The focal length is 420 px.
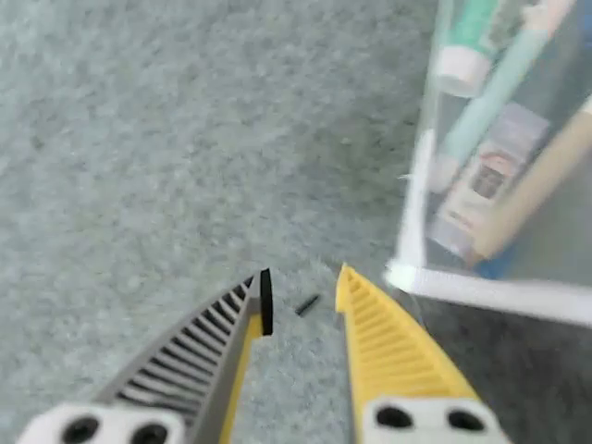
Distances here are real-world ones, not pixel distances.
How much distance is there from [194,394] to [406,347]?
0.046m

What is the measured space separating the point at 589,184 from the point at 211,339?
0.162 m

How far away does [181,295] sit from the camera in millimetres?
198

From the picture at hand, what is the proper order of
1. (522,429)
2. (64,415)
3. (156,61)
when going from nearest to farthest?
(64,415) < (522,429) < (156,61)

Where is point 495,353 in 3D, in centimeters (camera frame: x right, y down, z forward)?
(8.7, 5.7, 17.5)

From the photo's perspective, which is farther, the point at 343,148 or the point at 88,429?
the point at 343,148

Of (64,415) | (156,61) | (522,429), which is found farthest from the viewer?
(156,61)

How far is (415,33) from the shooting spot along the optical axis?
18.0cm

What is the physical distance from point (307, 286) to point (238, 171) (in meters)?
0.061

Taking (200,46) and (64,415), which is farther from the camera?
(200,46)

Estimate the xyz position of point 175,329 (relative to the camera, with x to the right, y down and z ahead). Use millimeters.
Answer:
(-26, 27, 100)

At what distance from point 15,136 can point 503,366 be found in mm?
251

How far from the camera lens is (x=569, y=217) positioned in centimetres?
17.0

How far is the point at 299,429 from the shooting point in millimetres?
188

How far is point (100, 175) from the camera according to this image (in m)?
0.205

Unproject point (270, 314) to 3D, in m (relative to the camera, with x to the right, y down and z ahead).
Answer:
(-0.004, 0.027, 0.116)

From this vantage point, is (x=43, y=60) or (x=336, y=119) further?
(x=43, y=60)

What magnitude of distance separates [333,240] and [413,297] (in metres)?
0.042

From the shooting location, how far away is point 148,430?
2.73 inches

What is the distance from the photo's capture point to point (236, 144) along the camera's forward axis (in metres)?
0.194

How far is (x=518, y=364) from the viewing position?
0.174 metres

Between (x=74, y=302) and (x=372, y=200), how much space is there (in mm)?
151

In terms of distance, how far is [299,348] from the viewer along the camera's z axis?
18.8 centimetres
